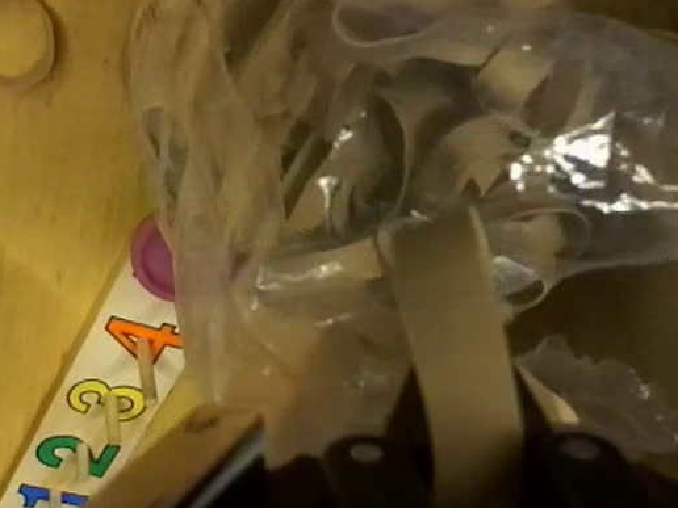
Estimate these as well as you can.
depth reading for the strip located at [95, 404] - 48.3 cm
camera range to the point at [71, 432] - 49.2 cm
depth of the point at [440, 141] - 18.2 cm
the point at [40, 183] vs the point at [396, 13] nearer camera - the point at [396, 13]
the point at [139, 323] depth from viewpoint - 45.6 cm
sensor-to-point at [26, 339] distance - 45.6 cm
